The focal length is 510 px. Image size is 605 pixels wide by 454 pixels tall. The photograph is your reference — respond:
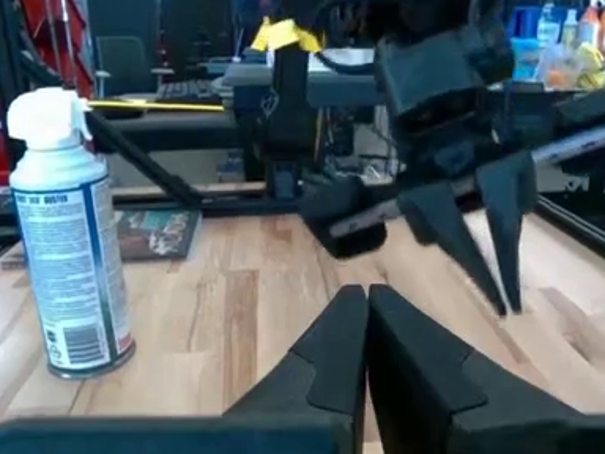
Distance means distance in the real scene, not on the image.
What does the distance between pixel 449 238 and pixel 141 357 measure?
28.2cm

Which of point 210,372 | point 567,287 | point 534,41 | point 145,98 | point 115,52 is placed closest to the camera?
point 210,372

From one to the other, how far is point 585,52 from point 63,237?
8.485ft

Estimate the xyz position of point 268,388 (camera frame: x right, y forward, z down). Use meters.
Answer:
(-0.004, 0.062, 0.020)

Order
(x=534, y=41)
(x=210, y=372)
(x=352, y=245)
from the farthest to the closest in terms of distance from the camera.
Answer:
(x=534, y=41)
(x=210, y=372)
(x=352, y=245)

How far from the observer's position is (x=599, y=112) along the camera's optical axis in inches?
10.38

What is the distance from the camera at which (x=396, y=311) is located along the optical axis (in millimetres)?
88

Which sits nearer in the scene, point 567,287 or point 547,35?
point 567,287

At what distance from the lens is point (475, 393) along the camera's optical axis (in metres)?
0.061

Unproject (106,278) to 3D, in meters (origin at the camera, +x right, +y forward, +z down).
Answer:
(-0.152, 0.401, 0.040)

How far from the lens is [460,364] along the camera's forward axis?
68 millimetres

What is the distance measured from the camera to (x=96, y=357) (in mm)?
405

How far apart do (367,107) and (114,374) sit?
815 mm

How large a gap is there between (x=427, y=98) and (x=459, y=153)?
0.142ft

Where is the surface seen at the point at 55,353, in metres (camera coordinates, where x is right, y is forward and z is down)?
(-0.192, 0.402, 0.099)

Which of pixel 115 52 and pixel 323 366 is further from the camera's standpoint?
pixel 115 52

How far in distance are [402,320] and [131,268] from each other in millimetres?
551

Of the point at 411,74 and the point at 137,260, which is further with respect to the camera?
the point at 137,260

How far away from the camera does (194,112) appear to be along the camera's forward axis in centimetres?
106.6

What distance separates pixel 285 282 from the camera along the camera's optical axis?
1.826 feet

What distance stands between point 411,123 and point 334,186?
6.2 centimetres

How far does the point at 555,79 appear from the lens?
90.53 inches

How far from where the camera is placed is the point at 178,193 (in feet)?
2.453
